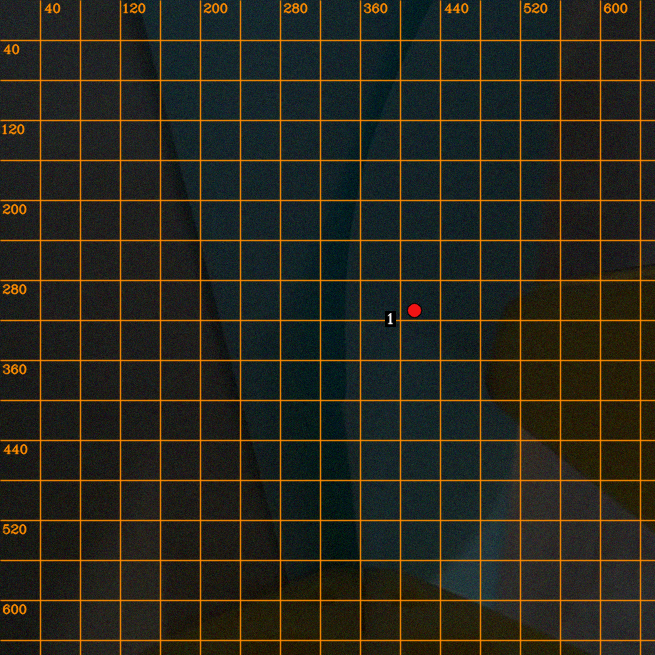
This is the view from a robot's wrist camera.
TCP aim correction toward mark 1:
Right 0.008 m, up 0.039 m
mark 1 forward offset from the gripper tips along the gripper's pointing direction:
0.022 m
